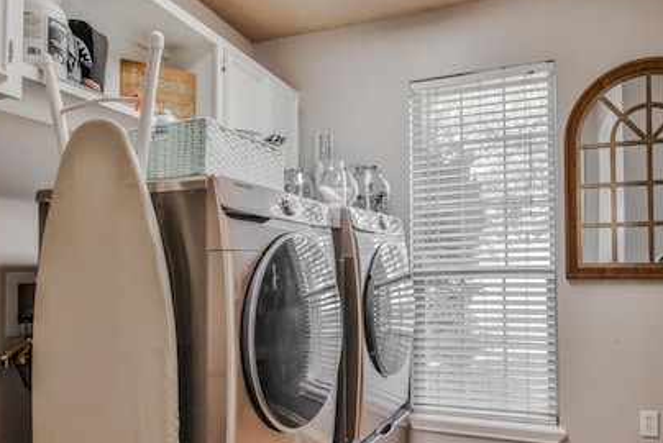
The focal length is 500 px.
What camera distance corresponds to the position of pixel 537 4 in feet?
8.18

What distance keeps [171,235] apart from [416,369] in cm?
169

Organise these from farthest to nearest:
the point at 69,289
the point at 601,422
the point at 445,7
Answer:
the point at 445,7 → the point at 601,422 → the point at 69,289

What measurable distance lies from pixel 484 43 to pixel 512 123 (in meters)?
0.44

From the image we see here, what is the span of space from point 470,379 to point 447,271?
0.55m

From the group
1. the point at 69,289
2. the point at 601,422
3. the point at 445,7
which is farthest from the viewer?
the point at 445,7

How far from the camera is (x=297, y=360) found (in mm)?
1451

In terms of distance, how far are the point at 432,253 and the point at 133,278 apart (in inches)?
67.6

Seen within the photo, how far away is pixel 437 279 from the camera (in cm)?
256

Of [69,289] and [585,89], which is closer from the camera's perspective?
[69,289]

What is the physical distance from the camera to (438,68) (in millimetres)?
2661

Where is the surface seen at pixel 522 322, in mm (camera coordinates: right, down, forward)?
(931, 494, 2364)

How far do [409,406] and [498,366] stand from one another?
0.49 meters

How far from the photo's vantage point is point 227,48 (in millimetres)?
2327

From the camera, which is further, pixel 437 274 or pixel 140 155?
pixel 437 274

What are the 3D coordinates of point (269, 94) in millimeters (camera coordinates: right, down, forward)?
(-318, -659, 2688)

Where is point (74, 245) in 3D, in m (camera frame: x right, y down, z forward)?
(-0.62, 0.06, 1.24)

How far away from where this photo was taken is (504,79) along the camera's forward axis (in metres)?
2.51

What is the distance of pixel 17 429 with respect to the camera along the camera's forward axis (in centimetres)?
159

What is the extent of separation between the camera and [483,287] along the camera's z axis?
2.46 metres

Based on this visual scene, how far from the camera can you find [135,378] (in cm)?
116

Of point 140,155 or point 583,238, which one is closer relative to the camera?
point 140,155

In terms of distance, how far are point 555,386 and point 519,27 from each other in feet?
5.78
